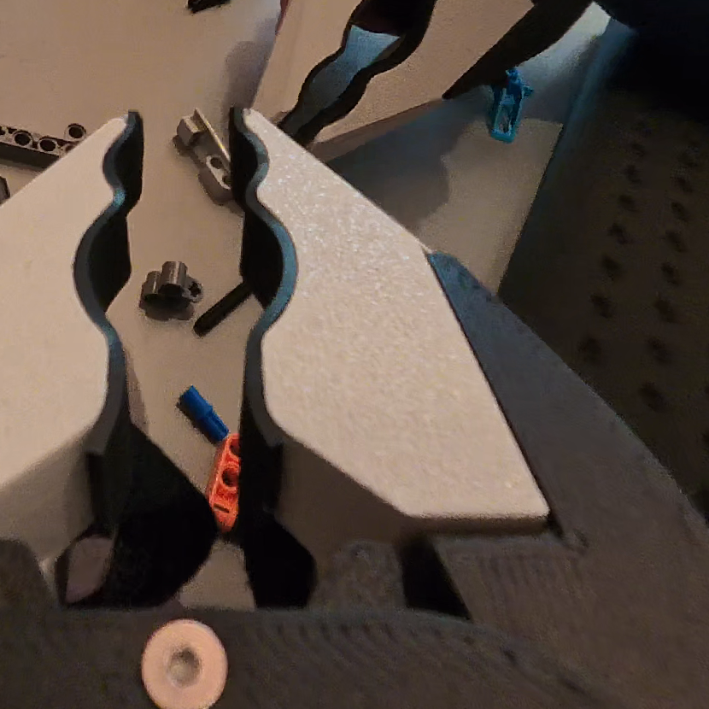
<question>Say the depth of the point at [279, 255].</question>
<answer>Somewhere near 0.097 metres.</answer>
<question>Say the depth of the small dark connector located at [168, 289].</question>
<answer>Somewhere near 0.192 metres.</answer>
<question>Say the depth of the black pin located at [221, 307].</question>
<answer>Somewhere near 0.207 metres.</answer>
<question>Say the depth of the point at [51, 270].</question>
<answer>Somewhere near 0.084 metres.</answer>
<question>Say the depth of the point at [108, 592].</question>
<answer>Somewhere near 0.168 metres.</answer>
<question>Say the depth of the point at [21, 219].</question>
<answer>Somewhere near 0.090 metres.</answer>
